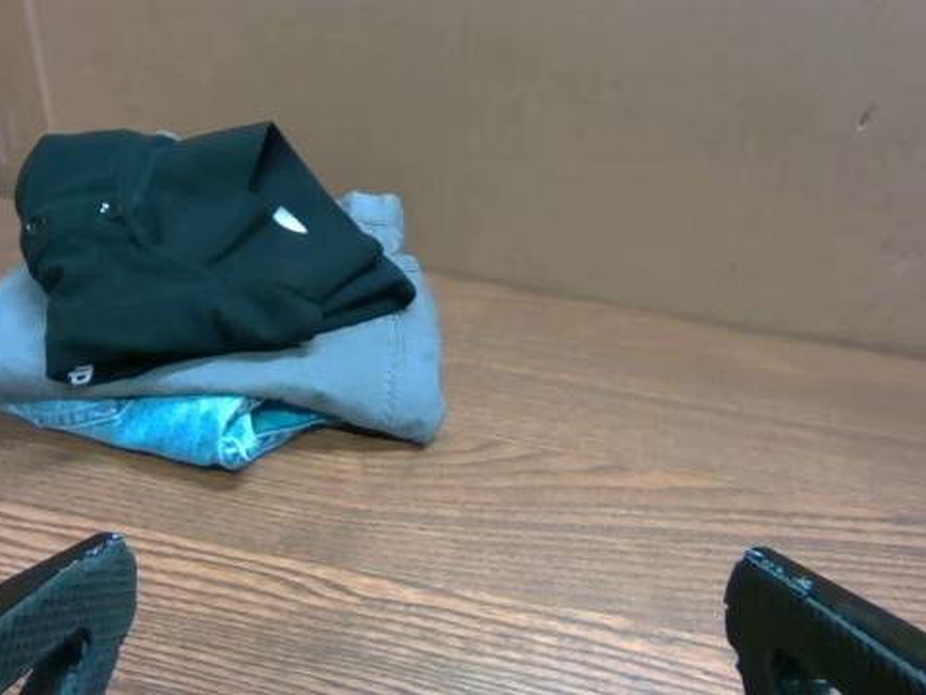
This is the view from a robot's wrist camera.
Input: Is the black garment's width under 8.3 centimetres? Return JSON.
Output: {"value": false}
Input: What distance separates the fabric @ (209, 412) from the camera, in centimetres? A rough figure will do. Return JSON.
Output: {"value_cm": 32}
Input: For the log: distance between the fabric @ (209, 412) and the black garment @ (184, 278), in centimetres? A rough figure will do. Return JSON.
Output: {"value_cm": 7}
